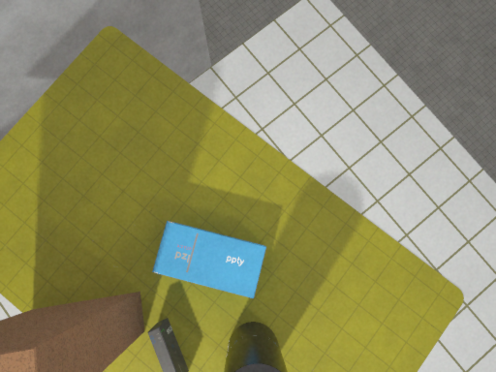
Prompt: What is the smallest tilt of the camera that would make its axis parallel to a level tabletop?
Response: About 82 degrees

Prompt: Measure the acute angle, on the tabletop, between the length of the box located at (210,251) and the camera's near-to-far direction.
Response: About 80 degrees

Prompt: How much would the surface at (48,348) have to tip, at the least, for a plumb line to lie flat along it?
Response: About 0 degrees

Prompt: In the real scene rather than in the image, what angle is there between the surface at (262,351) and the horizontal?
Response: About 90 degrees

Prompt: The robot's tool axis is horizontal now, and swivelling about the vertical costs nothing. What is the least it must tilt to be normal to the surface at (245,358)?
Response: About 0 degrees

